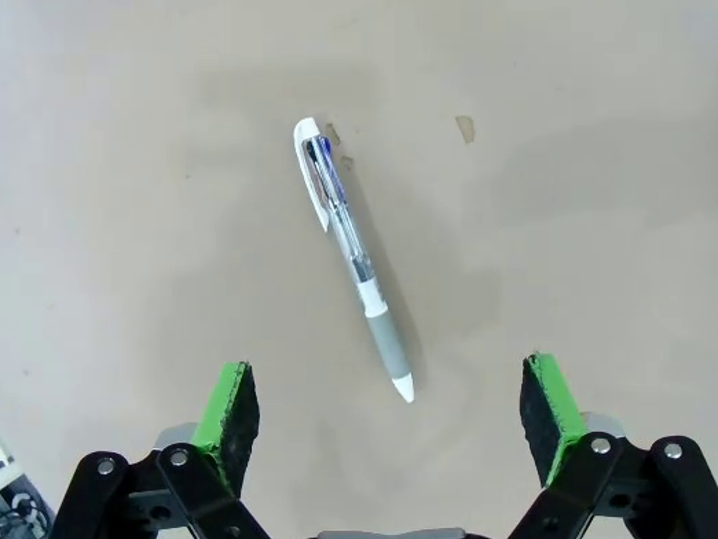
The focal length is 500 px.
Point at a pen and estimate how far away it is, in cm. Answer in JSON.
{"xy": [312, 147], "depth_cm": 21.1}
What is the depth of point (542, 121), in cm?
20.9
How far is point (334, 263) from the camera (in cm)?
22.9
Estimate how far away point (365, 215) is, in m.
0.223
